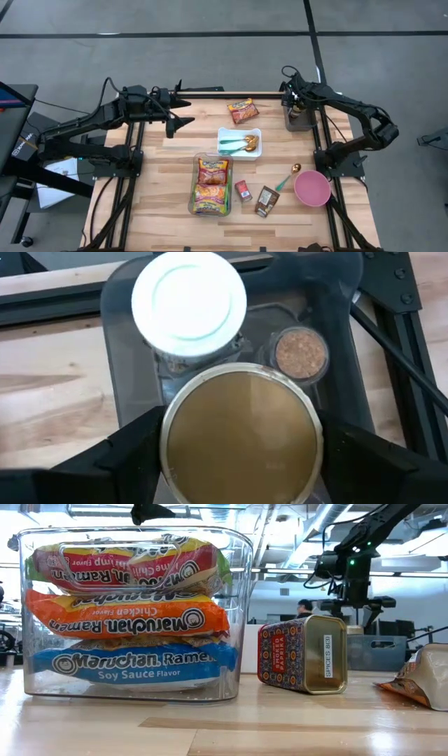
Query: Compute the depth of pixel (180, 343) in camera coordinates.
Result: Depth: 0.101 metres.
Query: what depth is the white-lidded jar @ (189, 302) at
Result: Estimated at 0.101 metres.
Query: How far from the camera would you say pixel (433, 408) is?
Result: 0.202 metres.
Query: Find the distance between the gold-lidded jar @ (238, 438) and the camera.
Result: Roughly 0.095 metres from the viewpoint.
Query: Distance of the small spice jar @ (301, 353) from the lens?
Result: Roughly 0.155 metres from the viewpoint.
